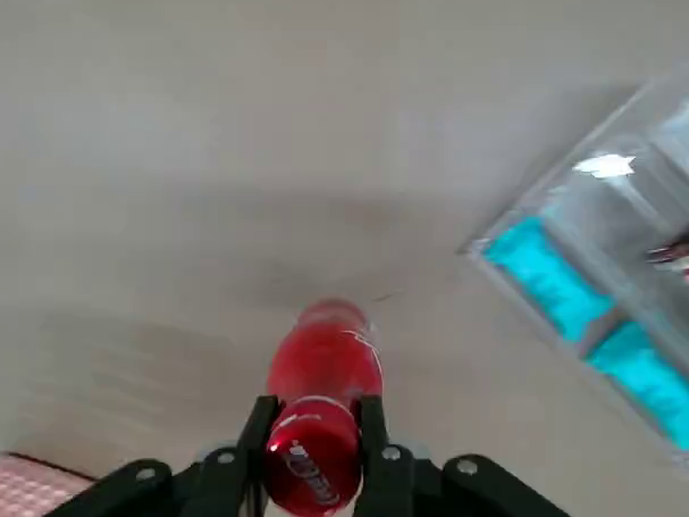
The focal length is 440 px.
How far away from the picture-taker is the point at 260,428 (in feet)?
0.409

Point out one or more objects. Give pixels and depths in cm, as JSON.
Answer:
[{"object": "bottle", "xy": [321, 372], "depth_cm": 16.1}]

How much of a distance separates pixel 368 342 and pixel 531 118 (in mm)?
337

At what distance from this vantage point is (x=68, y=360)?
1.960ft

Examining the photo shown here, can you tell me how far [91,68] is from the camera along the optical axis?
51.6 centimetres

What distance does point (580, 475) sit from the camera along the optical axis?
472 millimetres

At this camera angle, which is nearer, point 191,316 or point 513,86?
point 513,86

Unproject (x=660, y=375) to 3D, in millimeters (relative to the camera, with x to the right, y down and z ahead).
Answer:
(289, 107, 398)

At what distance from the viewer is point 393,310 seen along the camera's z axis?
19.17 inches

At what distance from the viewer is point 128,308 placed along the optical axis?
561 mm

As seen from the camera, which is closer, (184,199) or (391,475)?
(391,475)

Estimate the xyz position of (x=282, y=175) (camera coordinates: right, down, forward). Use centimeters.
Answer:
(-6.9, -9.2, 48.8)

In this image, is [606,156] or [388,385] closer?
[606,156]

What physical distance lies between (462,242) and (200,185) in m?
0.303

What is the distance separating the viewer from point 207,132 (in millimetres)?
499

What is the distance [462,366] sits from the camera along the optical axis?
48.0 cm

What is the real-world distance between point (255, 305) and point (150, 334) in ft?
0.508

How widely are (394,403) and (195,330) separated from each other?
25.8 centimetres
